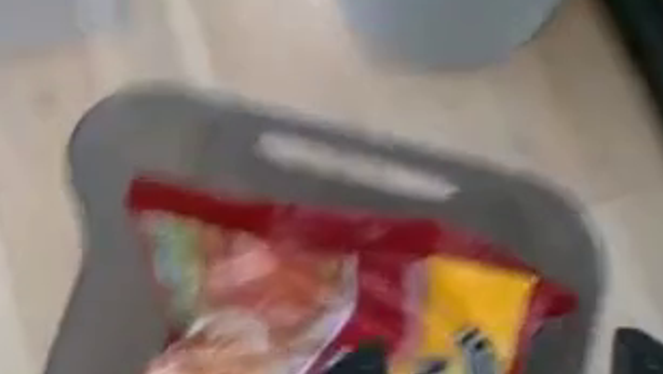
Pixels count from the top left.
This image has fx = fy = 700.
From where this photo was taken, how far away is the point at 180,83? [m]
0.281 metres
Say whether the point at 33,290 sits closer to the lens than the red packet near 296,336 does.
no
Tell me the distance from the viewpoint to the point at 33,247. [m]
0.271 metres
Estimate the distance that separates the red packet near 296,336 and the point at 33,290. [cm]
13.7 centimetres
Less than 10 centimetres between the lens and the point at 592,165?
no
